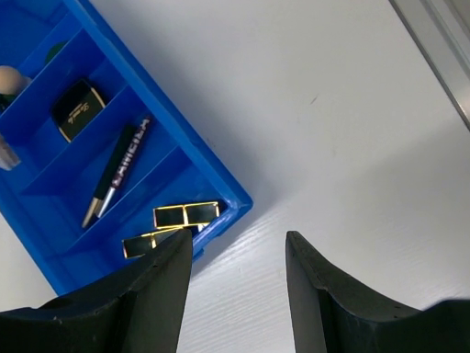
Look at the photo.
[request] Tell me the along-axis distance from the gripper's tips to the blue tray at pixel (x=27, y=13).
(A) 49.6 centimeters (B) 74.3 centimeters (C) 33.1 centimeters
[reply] (C) 33.1 centimeters
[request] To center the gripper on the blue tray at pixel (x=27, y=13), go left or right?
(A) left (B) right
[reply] (A) left
